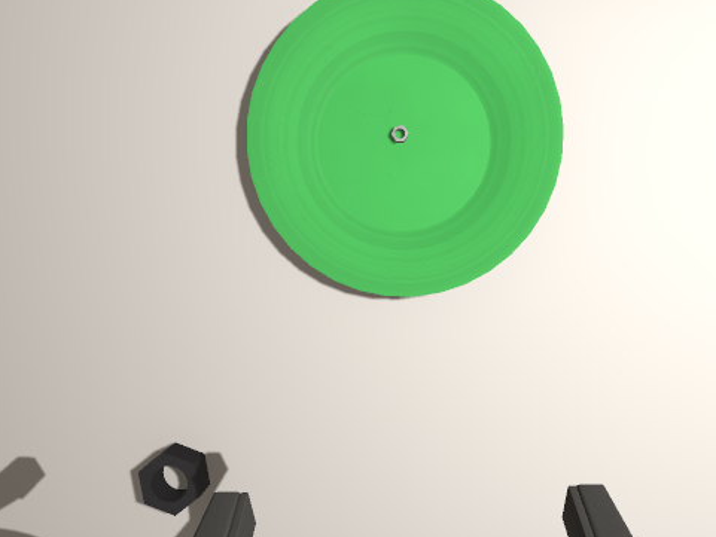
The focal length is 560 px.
Operator: quick check: the plate located at (x=450, y=150) left or right of the tool tip
a: left
b: right
Robot: b: right
Operator: quick check: the nut located at (x=164, y=491) left or right of the tool tip
a: left
b: right
Robot: a: left
Operator: quick check: the point at (x=201, y=15) left or right of the tool tip
a: left
b: right
Robot: a: left
Operator: How big a vertical shift, in the end effector's frame, aims the gripper at the nut located at (x=401, y=128)?
Robot: Up 1.6 centimeters
